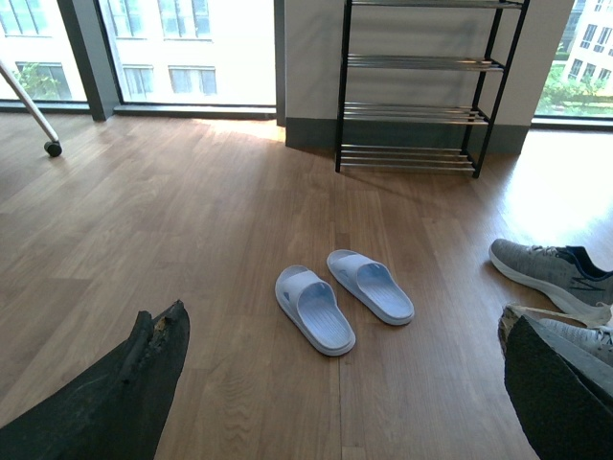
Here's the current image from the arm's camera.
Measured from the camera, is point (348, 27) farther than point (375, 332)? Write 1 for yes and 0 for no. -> 1
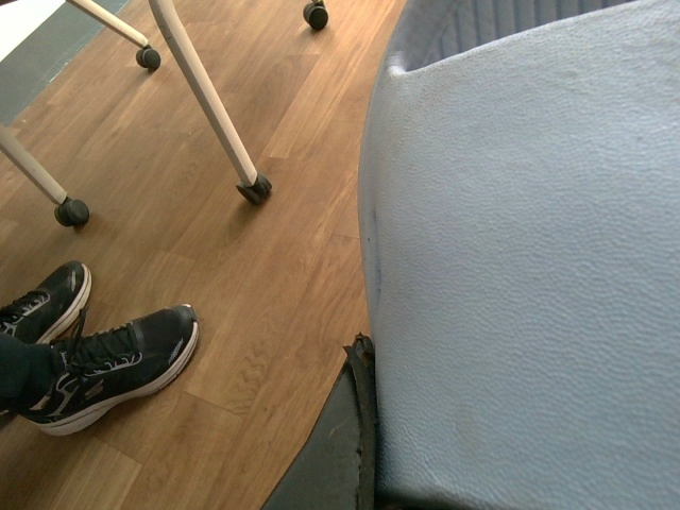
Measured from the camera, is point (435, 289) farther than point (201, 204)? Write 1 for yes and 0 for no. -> 0
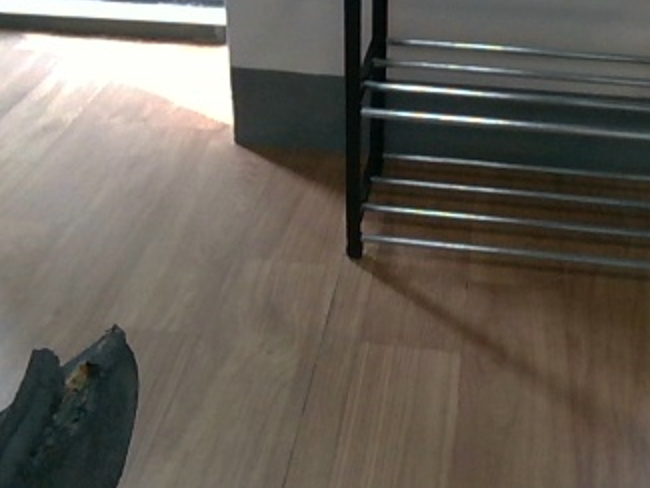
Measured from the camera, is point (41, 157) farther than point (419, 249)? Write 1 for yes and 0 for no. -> 1
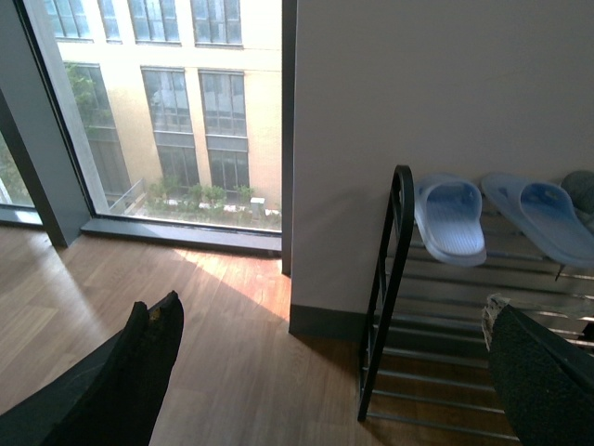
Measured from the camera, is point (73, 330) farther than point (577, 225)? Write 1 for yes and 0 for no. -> 1
